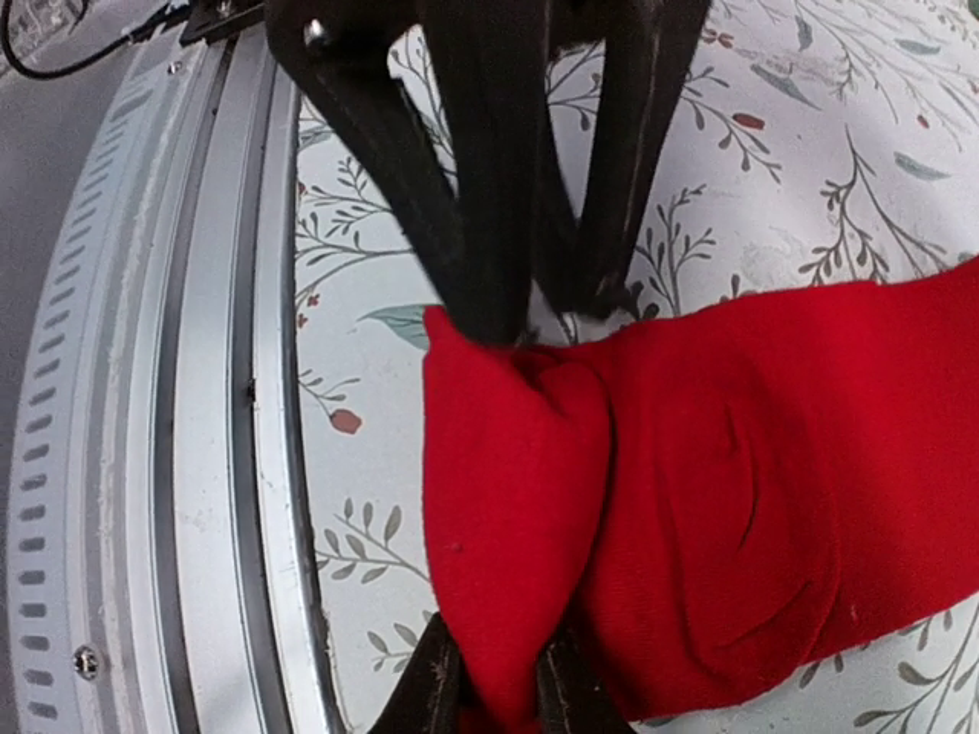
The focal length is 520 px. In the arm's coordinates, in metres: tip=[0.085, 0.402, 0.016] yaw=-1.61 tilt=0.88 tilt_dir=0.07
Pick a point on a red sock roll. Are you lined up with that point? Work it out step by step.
Red sock roll: pixel (731, 488)
Spot straight below the gripper: (502, 628)
Error right in the image ≈ 0.049 m
Error up in the image ≈ 0.025 m
Image right, in the arm's axes = (cos(yaw), sin(yaw)) = (cos(-1.61), sin(-1.61)) = (-0.039, -0.999)
Image up, in the arm's axes = (-sin(yaw), cos(yaw)) = (0.999, -0.039)
Move = error right × image right + error up × image up = 0.049 × (-0.039, -0.999) + 0.025 × (0.999, -0.039) = (0.023, -0.050) m
Target = tip + move = (0.085, 0.402) + (0.023, -0.050) = (0.108, 0.352) m
Distance to move = √(0.023² + (-0.050)²) = 0.055 m
Lined up (within 0.02 m)? 0.055 ≥ 0.02, so no
